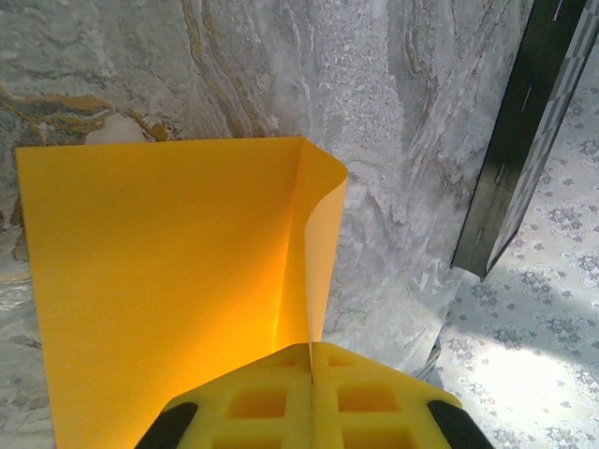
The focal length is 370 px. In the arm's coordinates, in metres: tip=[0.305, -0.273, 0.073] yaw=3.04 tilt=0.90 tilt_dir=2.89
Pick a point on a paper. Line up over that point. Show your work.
Paper: pixel (168, 281)
Going straight down, the gripper lands at: (180, 274)
Error right in the picture ≈ -0.004 m
Error up in the picture ≈ 0.000 m
Picture right, in the arm's axes = (cos(yaw), sin(yaw)) = (cos(3.04), sin(3.04)) = (-0.995, 0.101)
Picture up, in the arm's axes = (-sin(yaw), cos(yaw)) = (-0.101, -0.995)
Move = error right × picture right + error up × picture up = -0.004 × (-0.995, 0.101) + 0.000 × (-0.101, -0.995) = (0.004, 0.000) m
New position = tip + move = (0.305, -0.273) + (0.004, 0.000) = (0.309, -0.273) m
Length of the move = √(0.004² + 0.000²) = 0.004 m
Lined up before the move (within 0.02 m)? 0.004 < 0.02, so yes
